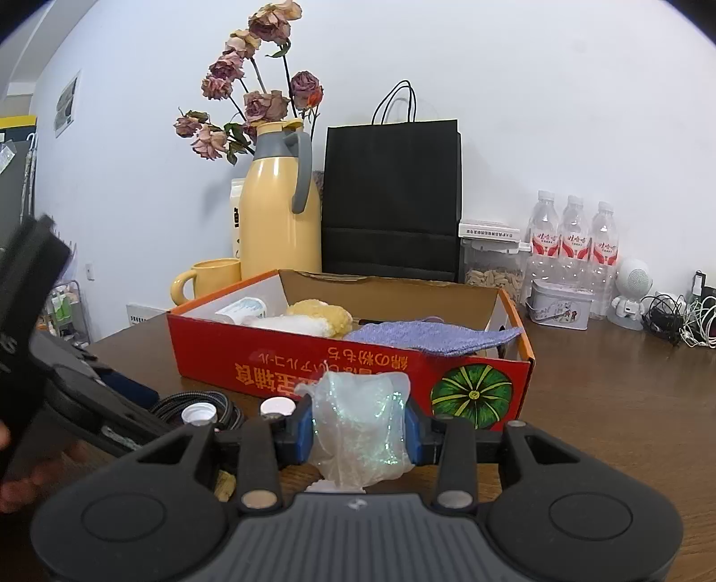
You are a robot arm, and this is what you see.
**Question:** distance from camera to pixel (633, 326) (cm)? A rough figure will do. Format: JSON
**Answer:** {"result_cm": 48}

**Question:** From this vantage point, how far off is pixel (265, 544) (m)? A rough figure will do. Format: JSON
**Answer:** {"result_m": 0.04}

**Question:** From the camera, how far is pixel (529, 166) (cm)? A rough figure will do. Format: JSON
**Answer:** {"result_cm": 53}

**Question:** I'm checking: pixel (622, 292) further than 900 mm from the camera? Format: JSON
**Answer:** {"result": false}

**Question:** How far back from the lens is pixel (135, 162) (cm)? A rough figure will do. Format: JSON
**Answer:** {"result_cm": 90}

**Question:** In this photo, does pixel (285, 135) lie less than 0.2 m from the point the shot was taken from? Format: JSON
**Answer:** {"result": false}

